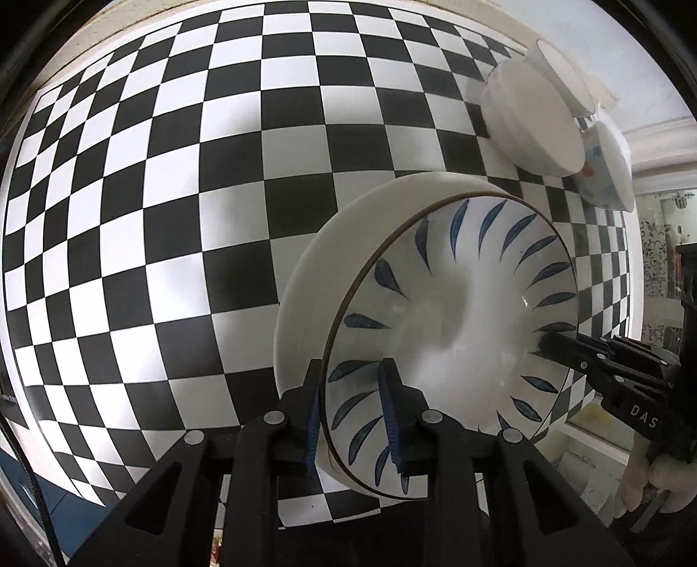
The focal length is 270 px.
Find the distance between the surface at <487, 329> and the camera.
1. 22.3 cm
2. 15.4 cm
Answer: 2
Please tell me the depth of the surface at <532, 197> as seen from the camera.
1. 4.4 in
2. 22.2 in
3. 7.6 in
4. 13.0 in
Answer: 3
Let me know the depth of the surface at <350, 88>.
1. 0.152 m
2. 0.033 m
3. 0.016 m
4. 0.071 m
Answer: 1
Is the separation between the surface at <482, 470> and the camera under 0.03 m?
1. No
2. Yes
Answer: 1
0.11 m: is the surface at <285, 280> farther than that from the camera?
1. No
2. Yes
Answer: 2
